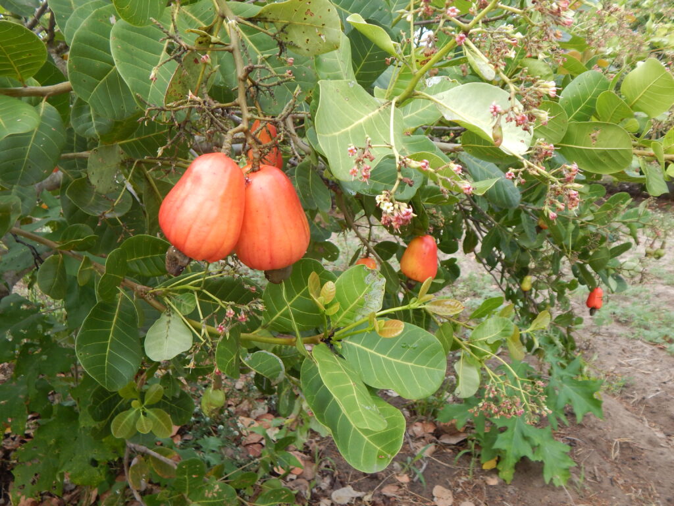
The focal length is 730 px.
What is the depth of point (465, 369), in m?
0.79
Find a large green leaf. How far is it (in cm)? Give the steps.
Location: (349, 435)
Opposite edges: (301, 380), (391, 458)
Size in the image = √((391 − 301)² + (458 − 380)²) = 119 px
True size ≈ 9.7 cm
Depth = focal length × true size ÷ size in the image = 730 × 9.7 ÷ 119 = 59.5 cm
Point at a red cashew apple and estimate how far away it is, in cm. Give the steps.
Location: (205, 207)
Opposite edges: (191, 257), (221, 153)
Size in the image = √((221 − 191)² + (257 − 153)²) = 108 px
True size ≈ 7.4 cm
Depth = focal length × true size ÷ size in the image = 730 × 7.4 ÷ 108 = 50.0 cm
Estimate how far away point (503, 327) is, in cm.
77.5
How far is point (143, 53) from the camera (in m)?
0.55
